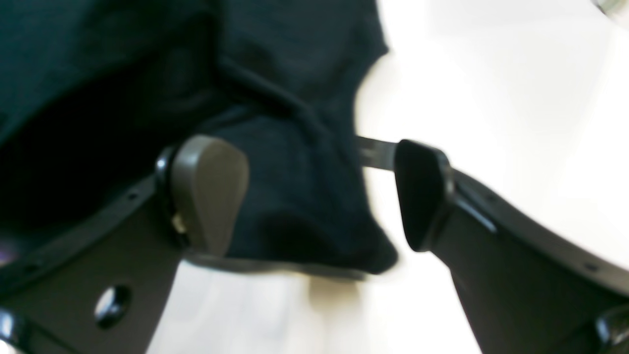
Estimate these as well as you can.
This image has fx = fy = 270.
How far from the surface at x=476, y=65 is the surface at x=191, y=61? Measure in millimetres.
196 millimetres
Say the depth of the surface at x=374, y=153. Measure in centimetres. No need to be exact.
17 centimetres
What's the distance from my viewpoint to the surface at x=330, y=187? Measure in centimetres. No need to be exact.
14 centimetres
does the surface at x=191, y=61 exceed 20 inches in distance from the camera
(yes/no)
no
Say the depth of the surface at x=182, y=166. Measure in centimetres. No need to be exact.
7 centimetres
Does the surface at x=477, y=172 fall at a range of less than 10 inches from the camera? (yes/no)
yes
